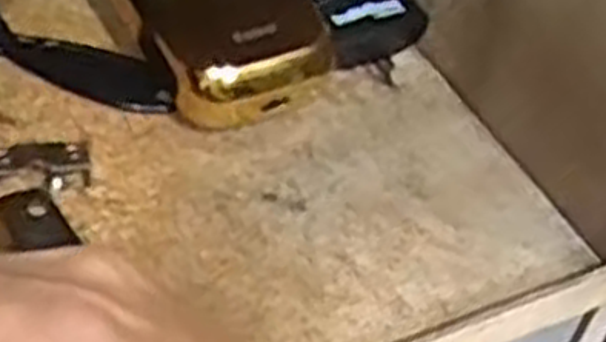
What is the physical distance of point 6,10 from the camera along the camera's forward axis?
46.2cm

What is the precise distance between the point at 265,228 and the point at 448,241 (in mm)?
62

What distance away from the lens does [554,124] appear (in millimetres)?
421

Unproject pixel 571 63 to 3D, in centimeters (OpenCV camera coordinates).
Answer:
(8.7, -3.5, 40.4)

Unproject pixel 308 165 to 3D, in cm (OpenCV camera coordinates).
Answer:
(0.2, -0.2, 43.0)

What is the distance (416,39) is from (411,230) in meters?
0.09

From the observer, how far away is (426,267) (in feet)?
1.33

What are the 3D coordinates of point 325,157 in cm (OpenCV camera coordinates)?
(0.8, -0.5, 43.4)

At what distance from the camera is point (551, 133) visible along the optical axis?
0.42 metres

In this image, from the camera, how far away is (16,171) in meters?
0.40

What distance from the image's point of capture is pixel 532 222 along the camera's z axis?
42.4 cm

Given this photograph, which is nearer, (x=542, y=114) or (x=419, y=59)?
(x=542, y=114)

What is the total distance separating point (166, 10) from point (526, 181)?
0.468ft

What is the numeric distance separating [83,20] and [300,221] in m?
0.13

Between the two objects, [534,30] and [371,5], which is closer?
[534,30]

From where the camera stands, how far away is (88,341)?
259 mm

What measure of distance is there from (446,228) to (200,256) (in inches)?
3.38

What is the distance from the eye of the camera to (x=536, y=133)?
1.411 feet

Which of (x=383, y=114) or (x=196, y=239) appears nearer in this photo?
(x=196, y=239)

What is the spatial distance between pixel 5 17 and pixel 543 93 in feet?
0.67

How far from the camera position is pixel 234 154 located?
428mm
